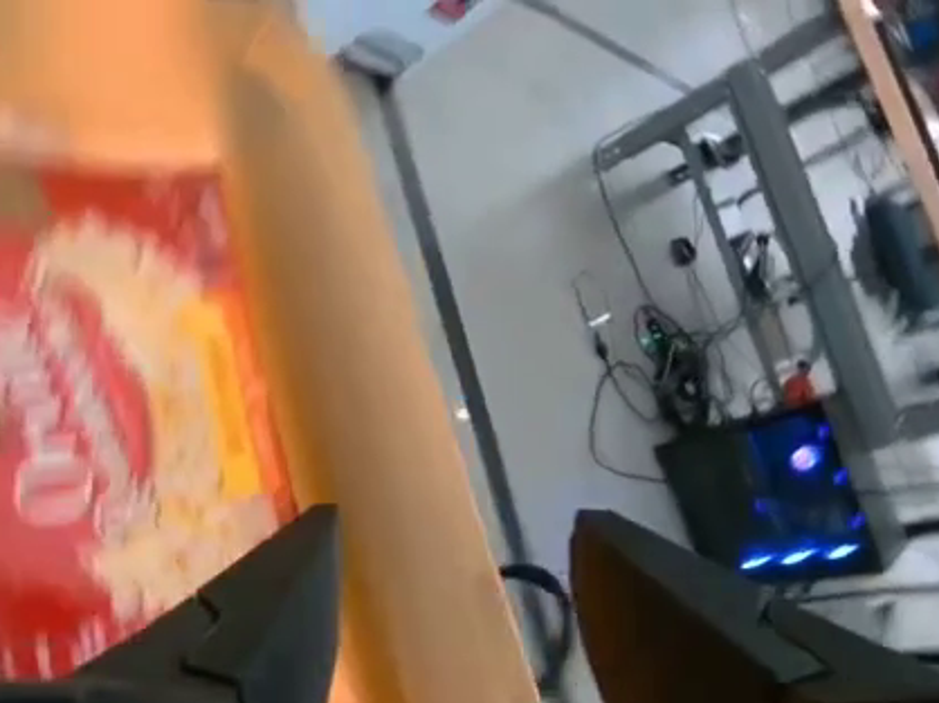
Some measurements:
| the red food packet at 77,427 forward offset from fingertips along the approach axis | 0.073 meters |
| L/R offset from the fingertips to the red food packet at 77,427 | 0.088 meters to the left |
